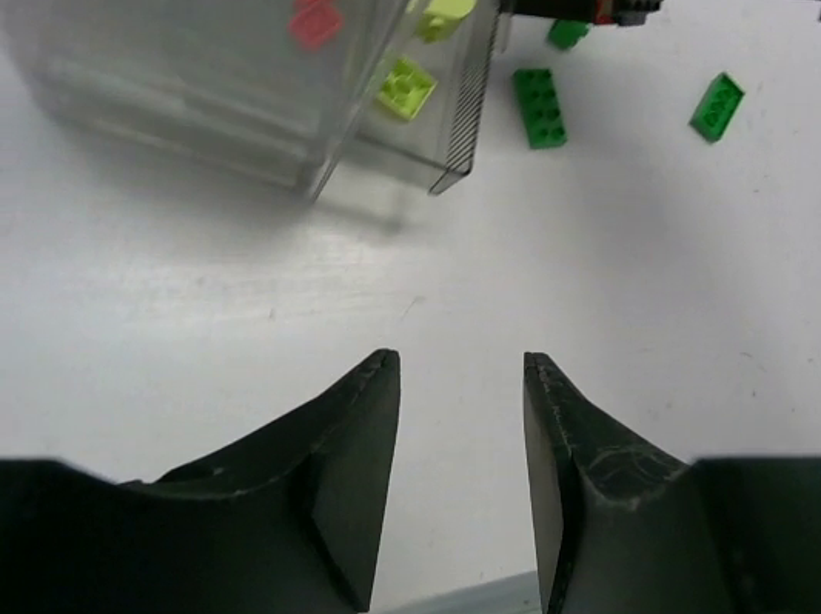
<question>Which sits closer to the frame's right border: the small green brick @ (535, 83) or the yellow-green lego @ (408, 86)?</question>
<answer>the small green brick</answer>
<question>Which side edge of the image, left or right, would the small green brick @ (535, 83) reach first if pushed sideways along the shortest route out?</question>
<answer>right</answer>
